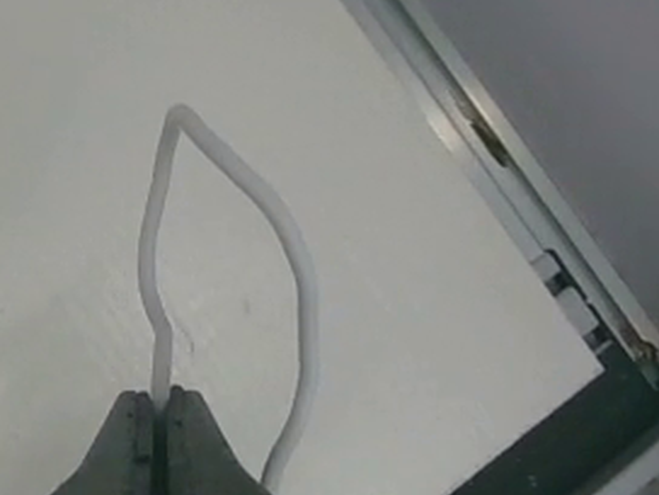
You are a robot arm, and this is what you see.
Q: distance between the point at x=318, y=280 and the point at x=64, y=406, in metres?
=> 0.114 metres.
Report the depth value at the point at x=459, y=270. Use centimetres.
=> 40.8 centimetres.
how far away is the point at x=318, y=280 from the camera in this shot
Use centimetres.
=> 39.0 centimetres.
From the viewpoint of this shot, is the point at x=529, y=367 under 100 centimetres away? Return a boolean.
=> True
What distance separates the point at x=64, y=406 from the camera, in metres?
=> 0.355 metres.
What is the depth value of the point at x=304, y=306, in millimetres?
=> 387 millimetres.
